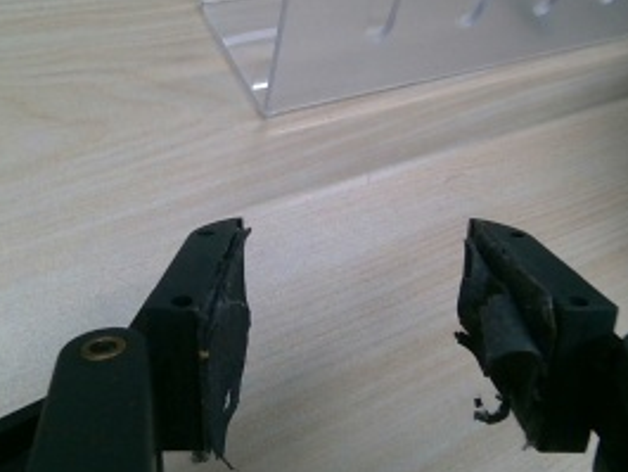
Tell me which of the spot at (x=340, y=402) and the spot at (x=285, y=69) sits nearer to the lens. Tell me briefly.
Answer: Pretty sure it's the spot at (x=340, y=402).
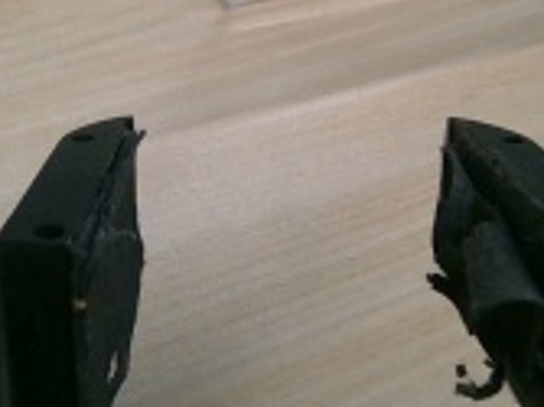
Tell me which of the spot at (x=76, y=402) and the spot at (x=14, y=43) sits nearer to the lens. Tell me briefly.
Answer: Pretty sure it's the spot at (x=76, y=402).
